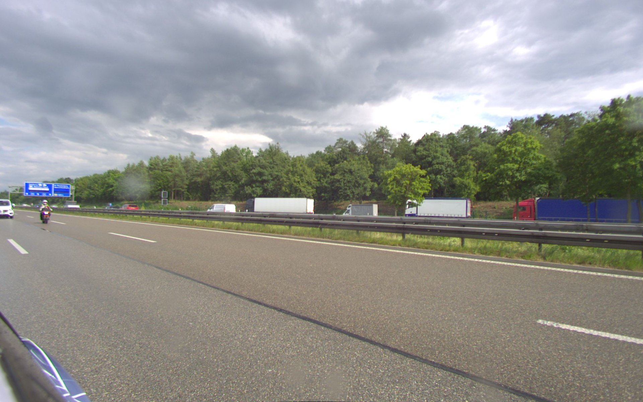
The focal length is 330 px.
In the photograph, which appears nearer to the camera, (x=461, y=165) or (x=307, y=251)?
(x=307, y=251)

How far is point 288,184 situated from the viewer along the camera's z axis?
2907 inches

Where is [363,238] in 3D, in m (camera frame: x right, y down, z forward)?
(1.75, 1.37, 12.33)

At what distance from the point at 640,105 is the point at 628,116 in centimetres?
118

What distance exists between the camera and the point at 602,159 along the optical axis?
29536 millimetres

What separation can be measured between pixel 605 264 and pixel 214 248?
1039 centimetres

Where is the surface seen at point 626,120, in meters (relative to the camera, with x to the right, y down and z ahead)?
(23.94, -5.98, 25.79)

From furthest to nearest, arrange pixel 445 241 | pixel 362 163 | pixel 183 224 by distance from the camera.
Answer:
1. pixel 362 163
2. pixel 183 224
3. pixel 445 241

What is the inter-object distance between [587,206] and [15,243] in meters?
43.7

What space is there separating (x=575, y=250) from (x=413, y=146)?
71248 millimetres

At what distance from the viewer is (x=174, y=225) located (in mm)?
22970

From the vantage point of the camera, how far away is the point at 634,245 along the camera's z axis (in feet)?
23.9

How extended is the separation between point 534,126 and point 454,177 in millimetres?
23473

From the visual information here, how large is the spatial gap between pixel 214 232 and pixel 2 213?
3366cm

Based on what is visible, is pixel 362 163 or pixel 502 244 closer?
pixel 502 244

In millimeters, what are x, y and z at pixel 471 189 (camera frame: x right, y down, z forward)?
(28533, -1801, 61497)

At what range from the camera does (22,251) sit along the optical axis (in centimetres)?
1083

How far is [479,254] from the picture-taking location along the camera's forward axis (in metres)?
9.22

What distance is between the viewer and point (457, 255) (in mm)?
9531

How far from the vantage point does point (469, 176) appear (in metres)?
63.3

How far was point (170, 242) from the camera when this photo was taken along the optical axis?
13.5 meters

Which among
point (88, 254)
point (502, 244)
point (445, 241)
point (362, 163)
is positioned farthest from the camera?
point (362, 163)
